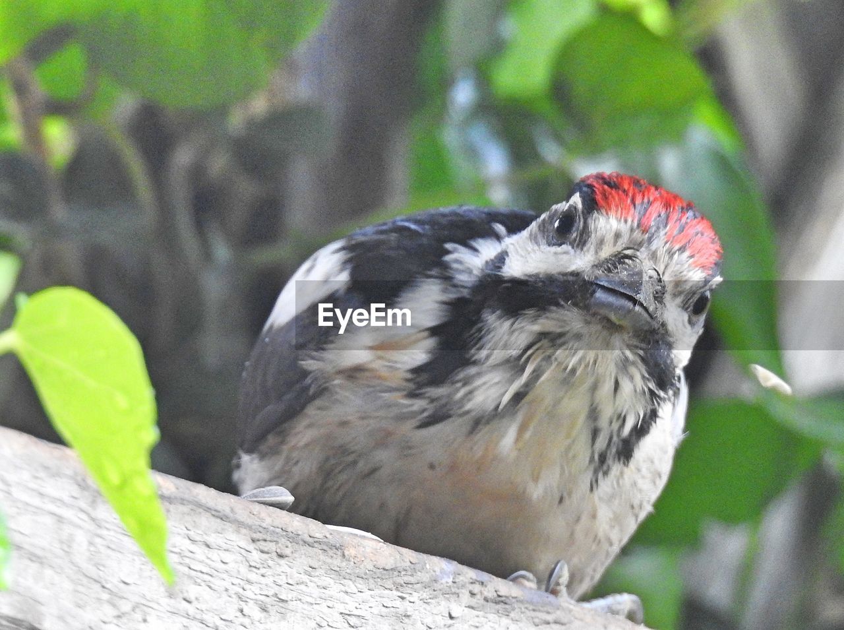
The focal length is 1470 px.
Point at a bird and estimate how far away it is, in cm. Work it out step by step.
Pixel: (487, 378)
Edges: (234, 466), (720, 280)
Size in pixels = √((720 − 234)² + (466 − 280)²) = 520 px
Actual size ≈ 9.5 cm
Distance = focal length × actual size / size in pixels = 1470 × 9.5 / 520 = 26.9 cm
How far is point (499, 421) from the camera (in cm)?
25.9
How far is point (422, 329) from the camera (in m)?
0.27
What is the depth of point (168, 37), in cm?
32.1
